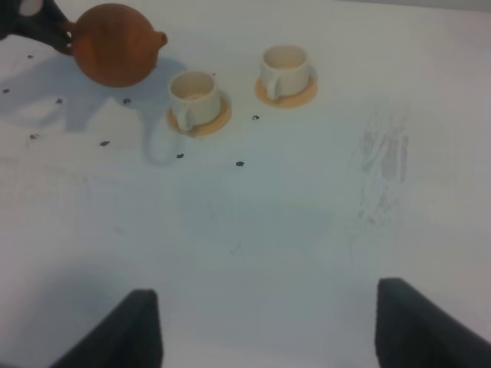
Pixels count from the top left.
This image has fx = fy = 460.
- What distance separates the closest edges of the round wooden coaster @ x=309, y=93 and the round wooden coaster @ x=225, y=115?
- about 1.4 in
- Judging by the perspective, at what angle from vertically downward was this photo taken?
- about 42 degrees
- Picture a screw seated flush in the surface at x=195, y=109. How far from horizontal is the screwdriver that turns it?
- about 2 degrees
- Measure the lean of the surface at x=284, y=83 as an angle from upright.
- about 3 degrees
